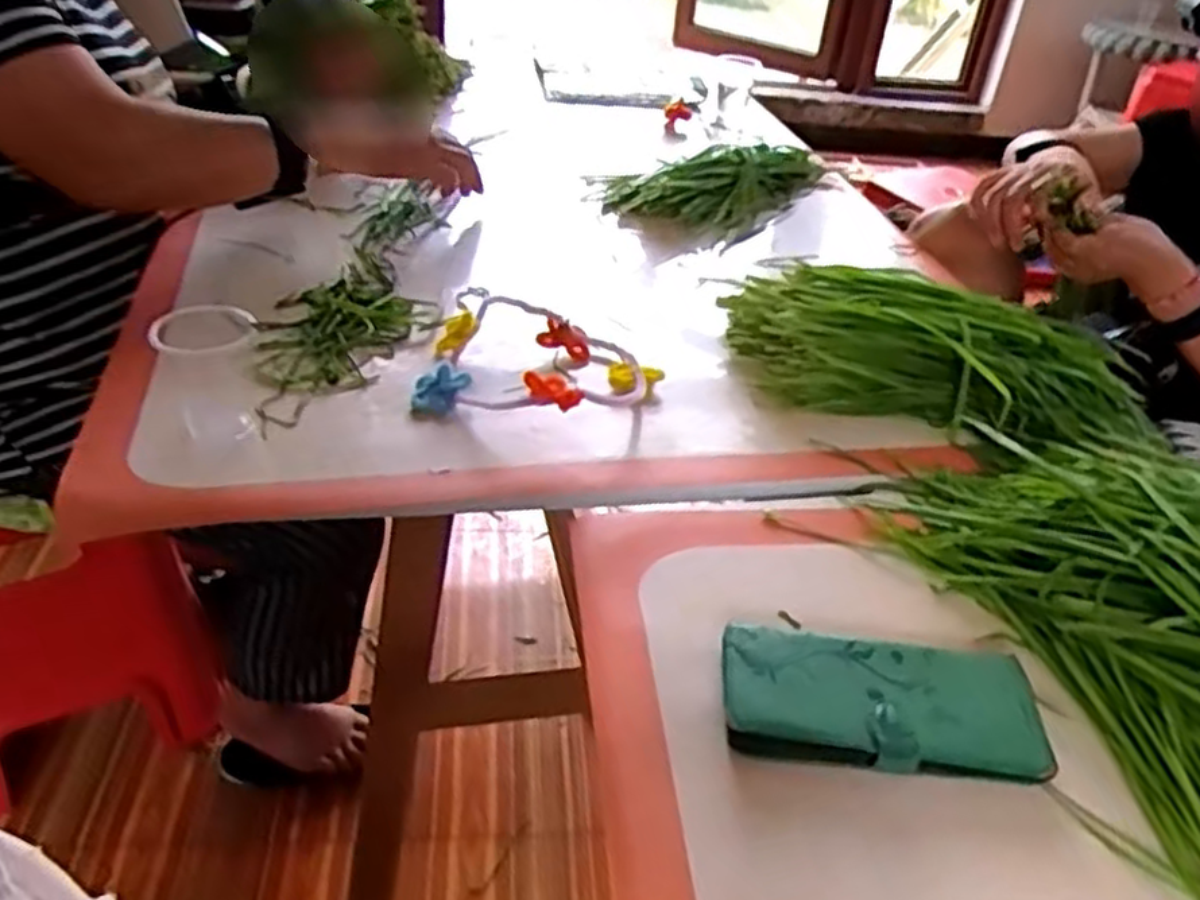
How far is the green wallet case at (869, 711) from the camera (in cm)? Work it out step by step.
Opposite edges: (721, 686), (1041, 720)
Physical span ≈ 16.8 cm
Apparent span = √((1041 - 721)² + (720 - 686)²) = 322 px
Focal length ≈ 950 px
Distance from the camera = focal length · physical span / apparent span = 950 · 16.8 / 322 = 49.6 cm
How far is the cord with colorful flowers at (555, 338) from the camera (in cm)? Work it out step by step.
Opposite edges: (414, 384), (663, 372)
Physical span ≈ 19.3 cm
Apparent span = √((663 - 414)² + (384 - 372)²) = 249 px
Distance from the camera = focal length · physical span / apparent span = 950 · 19.3 / 249 = 73.6 cm
